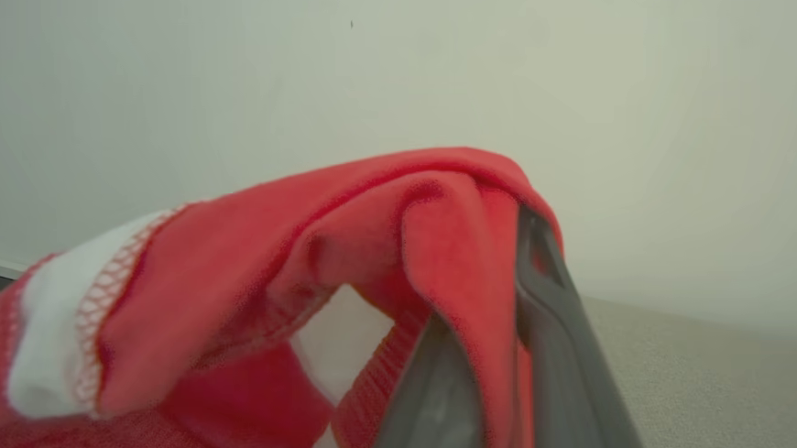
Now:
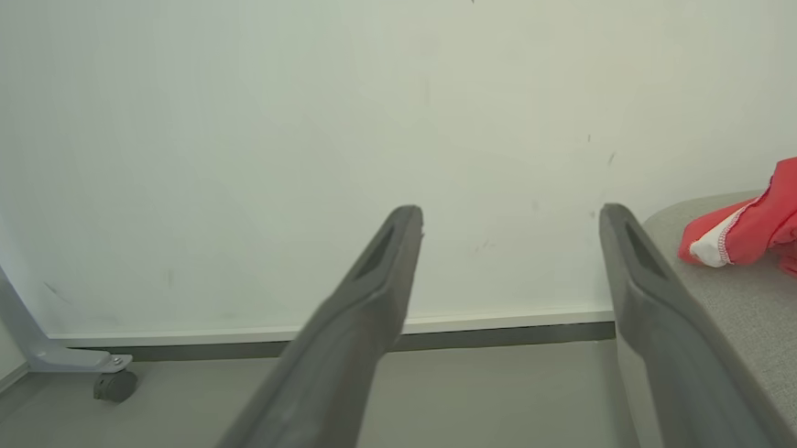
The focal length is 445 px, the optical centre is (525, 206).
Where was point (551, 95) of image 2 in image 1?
[417, 140]
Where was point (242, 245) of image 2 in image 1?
[40, 160]
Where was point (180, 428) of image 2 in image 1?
out of view
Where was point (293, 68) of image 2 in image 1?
[163, 8]
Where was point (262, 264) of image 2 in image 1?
[56, 188]
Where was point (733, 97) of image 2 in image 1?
[576, 205]
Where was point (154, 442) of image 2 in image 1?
out of view
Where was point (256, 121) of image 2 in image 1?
[103, 43]
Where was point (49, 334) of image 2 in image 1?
out of view
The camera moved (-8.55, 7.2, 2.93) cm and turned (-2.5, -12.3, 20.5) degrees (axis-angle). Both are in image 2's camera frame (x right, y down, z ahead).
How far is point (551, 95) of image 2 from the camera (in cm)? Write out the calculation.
Same point in image 1: (417, 140)
Lens distortion: small
Corrected for the turn = (417, 140) rotated by (2.5, 12.3, -20.5) degrees = (493, 147)
Disparity in x = 493 − 551 = -58 px
Pixels from centre = 493 − 525 = -32 px
Depth = (focal length × move right − pixels from centre × move ahead) ÷ disparity = (445 × (-8.55) − (-32) × 2.93) ÷ (-58) = (-3804.75 − (-93.76)) ÷ (-58) = -3710.99 ÷ (-58) = 64.0 cm
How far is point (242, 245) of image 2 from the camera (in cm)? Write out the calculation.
Same point in image 1: (40, 160)
Lens distortion: too large to triangulate
Depth by eye ≈ 76.0 cm
